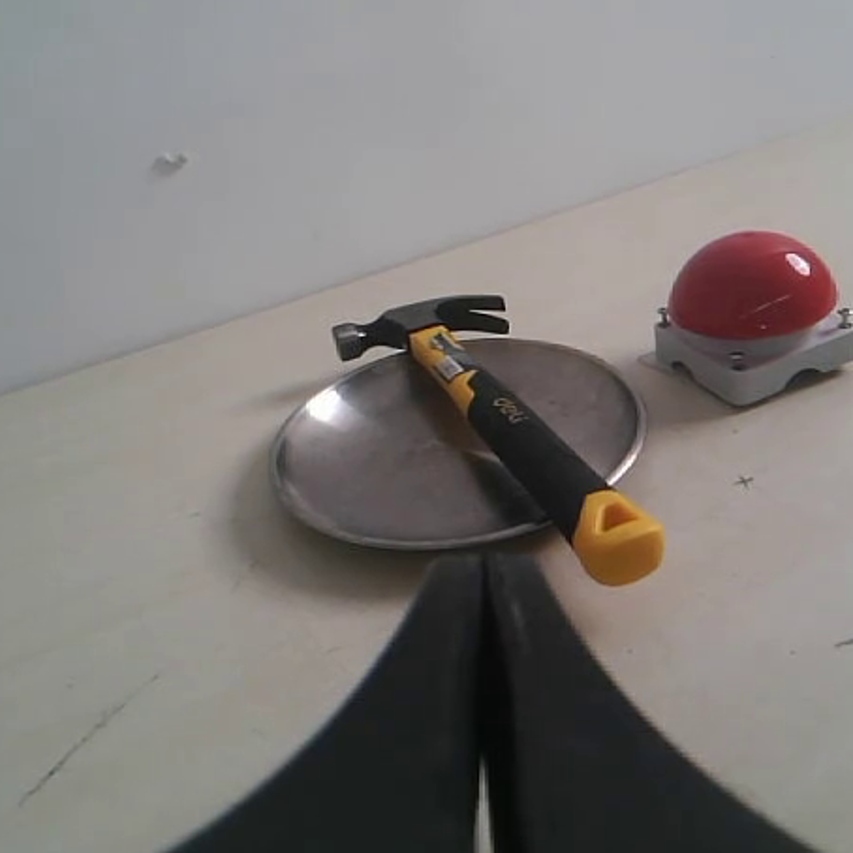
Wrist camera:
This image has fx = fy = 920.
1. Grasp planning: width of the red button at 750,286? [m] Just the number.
0.086
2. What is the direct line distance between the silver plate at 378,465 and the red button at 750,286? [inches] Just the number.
8.9
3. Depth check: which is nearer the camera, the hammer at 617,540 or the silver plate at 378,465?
hammer
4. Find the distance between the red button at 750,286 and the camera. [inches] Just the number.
20.0
